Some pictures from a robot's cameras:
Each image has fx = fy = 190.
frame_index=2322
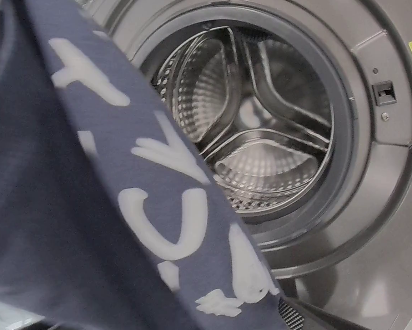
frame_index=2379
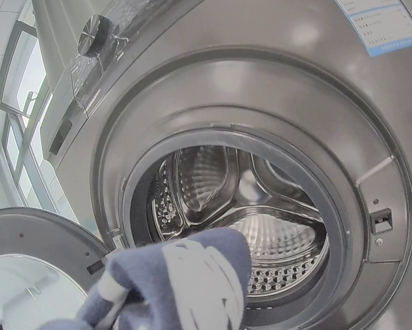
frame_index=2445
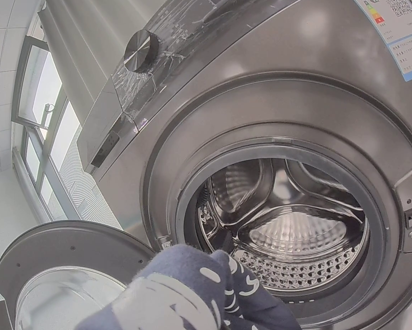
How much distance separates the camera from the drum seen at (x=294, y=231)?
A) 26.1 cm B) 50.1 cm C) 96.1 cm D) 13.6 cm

B

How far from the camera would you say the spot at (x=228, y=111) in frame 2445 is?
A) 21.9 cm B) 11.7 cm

A

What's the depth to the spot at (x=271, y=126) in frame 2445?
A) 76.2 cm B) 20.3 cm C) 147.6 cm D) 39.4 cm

B

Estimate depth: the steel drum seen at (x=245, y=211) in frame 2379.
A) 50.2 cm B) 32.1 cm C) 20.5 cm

A

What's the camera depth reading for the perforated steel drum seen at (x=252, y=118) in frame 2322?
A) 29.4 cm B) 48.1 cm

B

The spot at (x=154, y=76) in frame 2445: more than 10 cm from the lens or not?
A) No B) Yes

B

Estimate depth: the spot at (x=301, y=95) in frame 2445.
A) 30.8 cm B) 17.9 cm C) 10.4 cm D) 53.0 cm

B

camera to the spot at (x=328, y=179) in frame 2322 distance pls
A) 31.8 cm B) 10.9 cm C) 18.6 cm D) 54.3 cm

C

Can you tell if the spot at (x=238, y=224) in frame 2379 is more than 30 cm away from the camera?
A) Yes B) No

A

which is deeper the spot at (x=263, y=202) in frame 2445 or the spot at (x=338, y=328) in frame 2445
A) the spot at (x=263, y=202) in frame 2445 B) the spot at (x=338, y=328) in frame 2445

A

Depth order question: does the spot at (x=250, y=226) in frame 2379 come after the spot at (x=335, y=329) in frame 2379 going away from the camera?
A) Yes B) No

A

